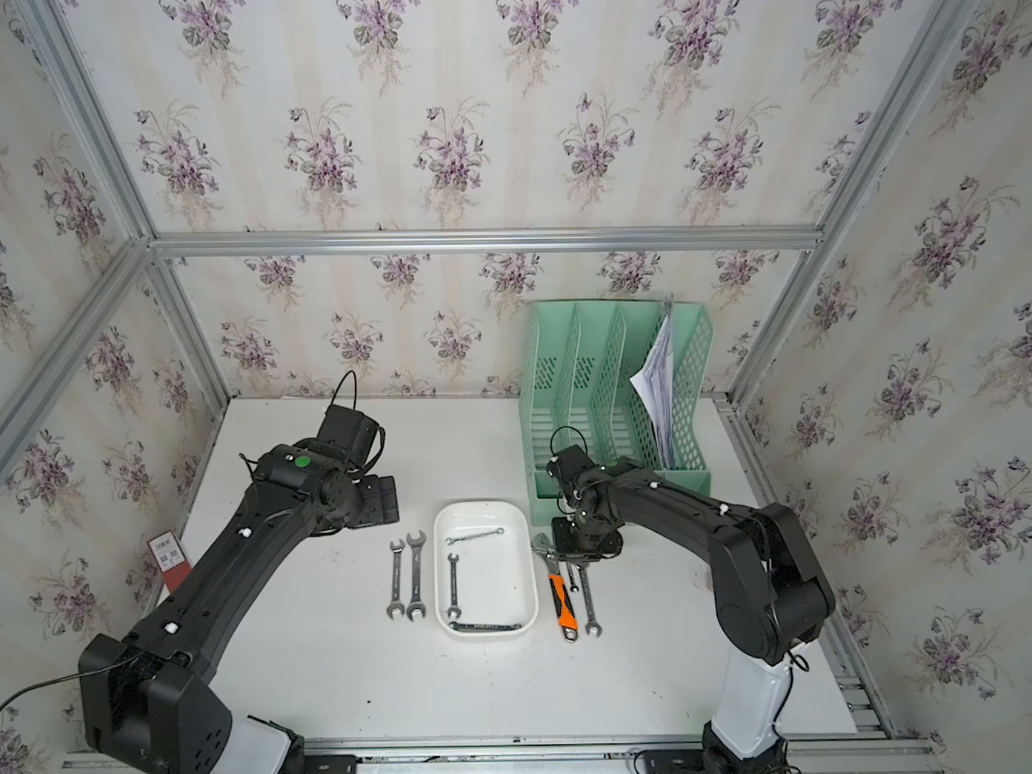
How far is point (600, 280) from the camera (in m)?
1.067
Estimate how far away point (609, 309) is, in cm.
103.5
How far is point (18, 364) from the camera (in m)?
0.716
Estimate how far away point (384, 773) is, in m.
0.764
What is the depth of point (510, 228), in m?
0.981
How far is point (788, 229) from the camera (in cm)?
98.8
